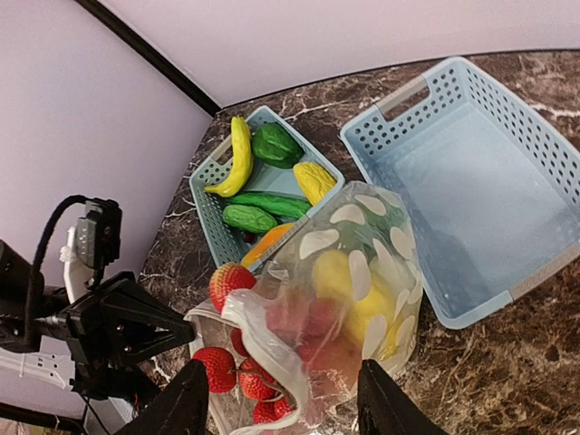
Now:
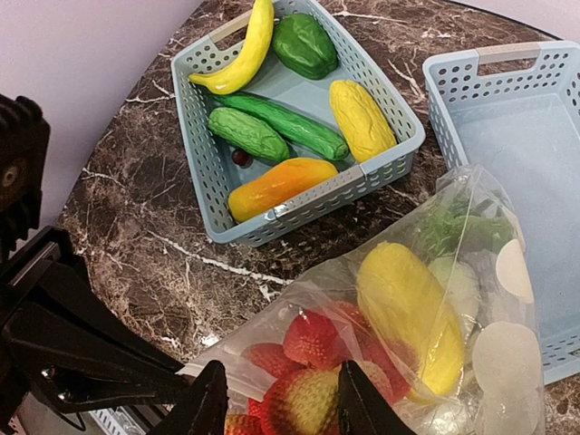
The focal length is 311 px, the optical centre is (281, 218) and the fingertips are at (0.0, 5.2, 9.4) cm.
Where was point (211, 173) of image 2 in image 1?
[227, 250]
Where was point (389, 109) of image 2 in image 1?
[330, 172]
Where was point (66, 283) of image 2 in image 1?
[129, 285]
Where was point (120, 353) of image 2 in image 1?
[155, 311]
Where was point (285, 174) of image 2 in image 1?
[271, 236]
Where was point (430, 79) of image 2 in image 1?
[346, 141]
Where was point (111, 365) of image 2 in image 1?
[151, 316]
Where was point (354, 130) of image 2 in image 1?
[311, 194]
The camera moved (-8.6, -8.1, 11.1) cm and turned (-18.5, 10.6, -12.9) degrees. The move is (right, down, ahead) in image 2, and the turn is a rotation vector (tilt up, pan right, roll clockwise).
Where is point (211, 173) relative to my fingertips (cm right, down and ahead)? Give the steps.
In image 1: (227, 250)
Lens distortion: small
Corrected for the turn = (227, 250) rotated by (18.5, -10.6, 12.9) degrees = (168, 127)
Shift in y = 127 - 173 = -46 px
Pixels from centre = 127 - 218 = -91 px
Depth = (focal length * move down - pixels from centre * move ahead) / shift = (311 * (-8.1) - (-91) * 11.1) / (-46) = (-2519.1 - (-1010.1)) / (-46) = -1509 / (-46) = 32.8 cm
Right of the camera: about -7.6 cm
Down from the camera: about -4.8 cm
Offset = (right, down, depth) - fingertips = (-7.6, -4.8, 32.8) - (0.0, 5.2, 9.4) = (-7.6, -10.0, 23.4) cm
Between the fingers? no
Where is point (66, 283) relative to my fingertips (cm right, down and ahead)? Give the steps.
In image 1: (129, 285)
Lens distortion: noticeable, but triangulation still works here
Corrected for the turn = (129, 285) rotated by (18.5, -10.6, 12.9) degrees = (49, 139)
Shift in y = 139 - 283 = -144 px
Pixels from centre = 139 - 218 = -79 px
Depth = (focal length * move down - pixels from centre * move ahead) / shift = (311 * (-8.1) - (-79) * 11.1) / (-144) = (-2519.1 - (-876.9)) / (-144) = -1642.2 / (-144) = 11.4 cm
Right of the camera: about -9.6 cm
Down from the camera: about 2.9 cm
Offset = (right, down, depth) - fingertips = (-9.6, 2.9, 11.4) - (0.0, 5.2, 9.4) = (-9.6, -2.3, 2.0) cm
Between the fingers? no
